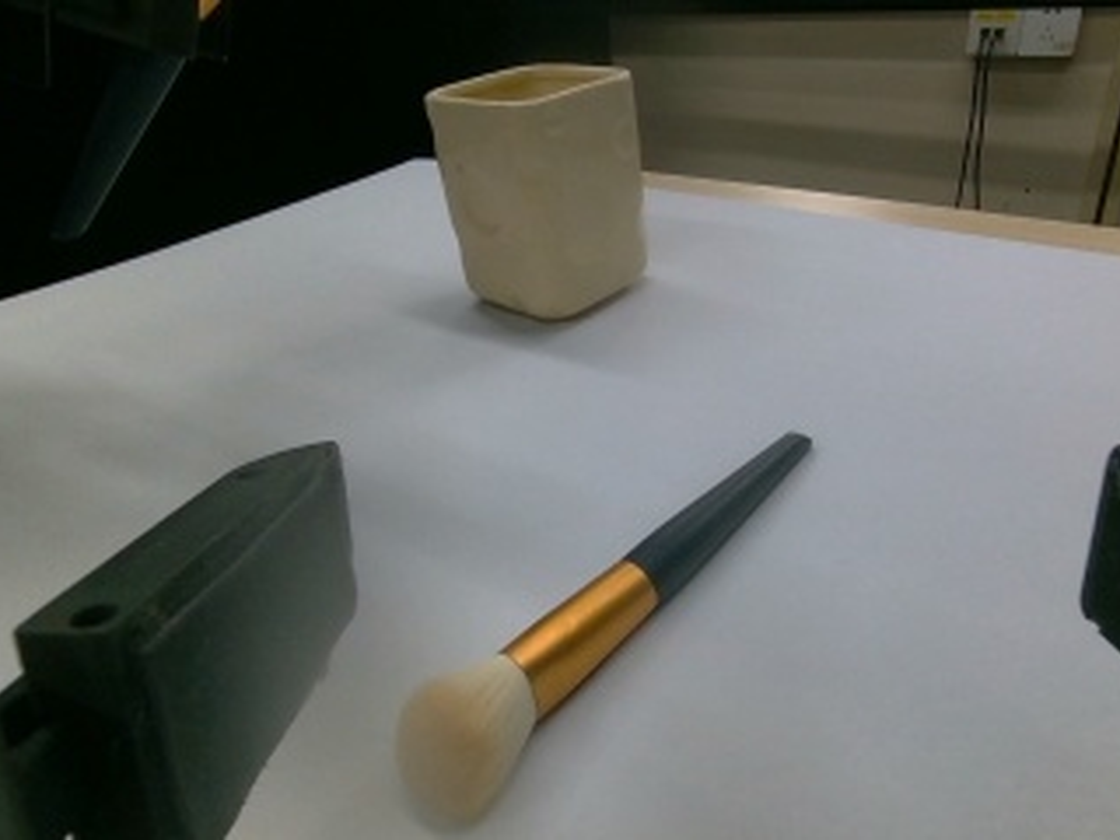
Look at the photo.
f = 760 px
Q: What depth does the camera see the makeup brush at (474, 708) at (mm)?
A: About 171 mm.
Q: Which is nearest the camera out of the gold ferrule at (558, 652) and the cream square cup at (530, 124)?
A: The gold ferrule.
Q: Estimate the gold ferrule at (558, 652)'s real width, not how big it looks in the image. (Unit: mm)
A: About 19 mm.
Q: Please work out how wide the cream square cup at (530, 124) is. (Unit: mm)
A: About 94 mm.
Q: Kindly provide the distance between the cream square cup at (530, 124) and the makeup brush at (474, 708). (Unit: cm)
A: About 25.0 cm.
